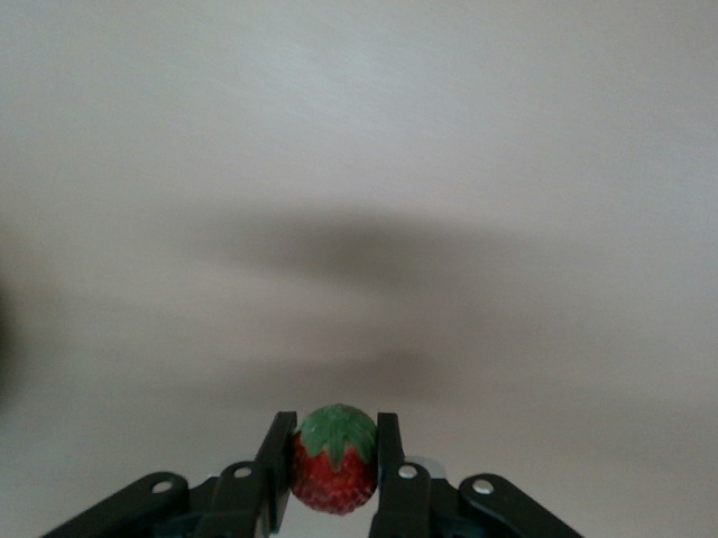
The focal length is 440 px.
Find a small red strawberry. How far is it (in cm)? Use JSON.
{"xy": [334, 475], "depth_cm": 13.1}
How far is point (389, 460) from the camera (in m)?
0.125
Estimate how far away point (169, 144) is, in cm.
21.9
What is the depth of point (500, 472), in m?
0.266
